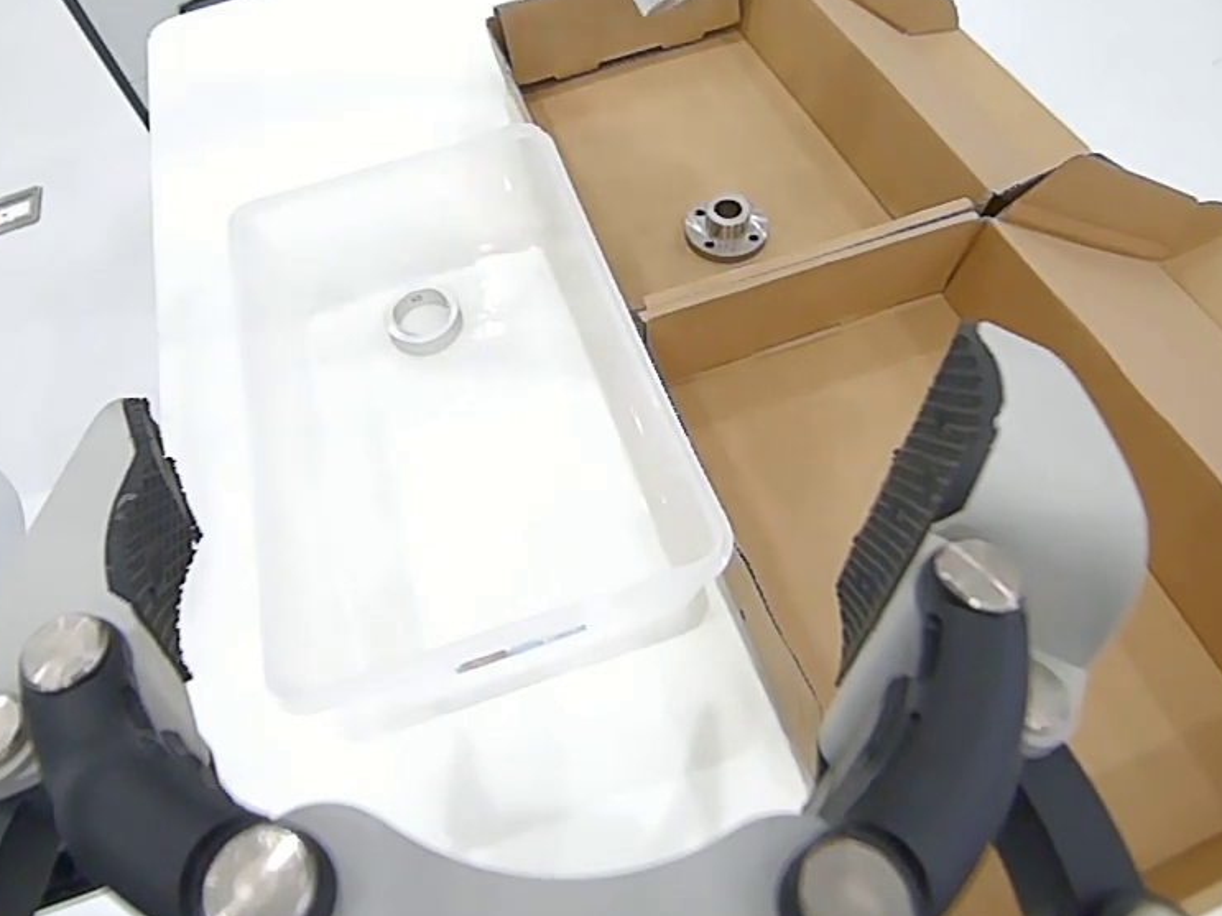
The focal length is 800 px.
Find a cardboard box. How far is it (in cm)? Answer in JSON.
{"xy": [829, 86], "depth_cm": 58.3}
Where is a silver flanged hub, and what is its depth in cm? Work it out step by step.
Location: (727, 224)
Opposite edges: (685, 226), (767, 226)
Span in the image = 767 - 685 = 82 px
Actual span: about 5.5 cm
Depth = focal length * actual span / span in the image = 800 * 5.5 / 82 = 53.7 cm
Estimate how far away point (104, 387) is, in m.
1.303
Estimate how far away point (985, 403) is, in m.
0.086
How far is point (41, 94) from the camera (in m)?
1.779
